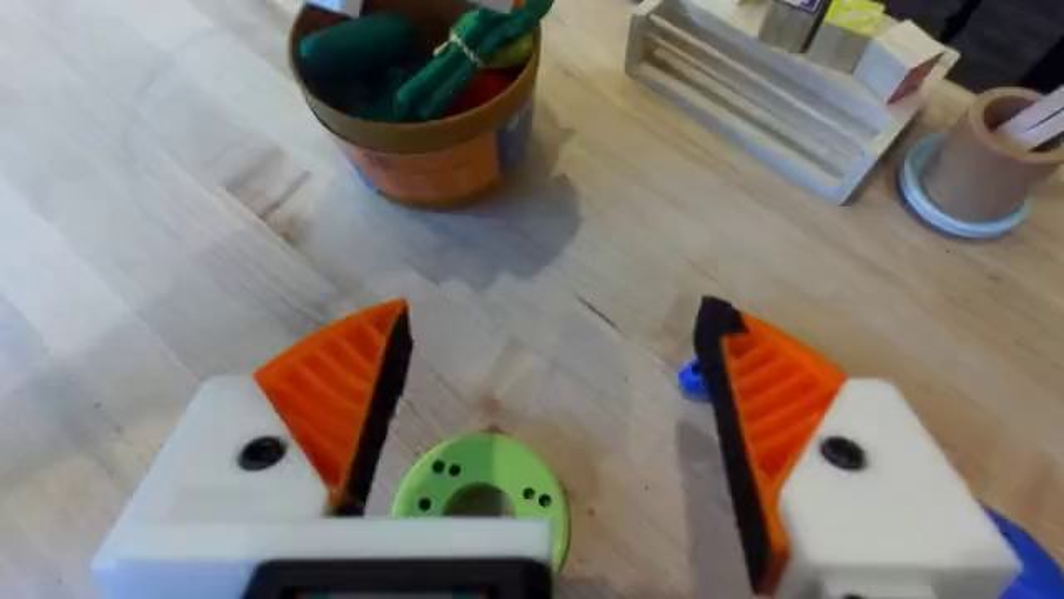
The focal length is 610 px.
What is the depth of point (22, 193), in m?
0.410
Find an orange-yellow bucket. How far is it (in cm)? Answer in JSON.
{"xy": [434, 163], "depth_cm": 34.0}
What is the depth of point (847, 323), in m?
0.365
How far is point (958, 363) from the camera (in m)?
0.354
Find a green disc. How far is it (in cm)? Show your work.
Location: (477, 468)
Opposite edges: (415, 464), (567, 515)
Size in the image = √((567 − 415)² + (515 − 464)²) = 160 px
Actual size ≈ 8.0 cm
Depth = focal length × actual size ÷ size in the image = 610 × 8.0 ÷ 160 = 30.5 cm
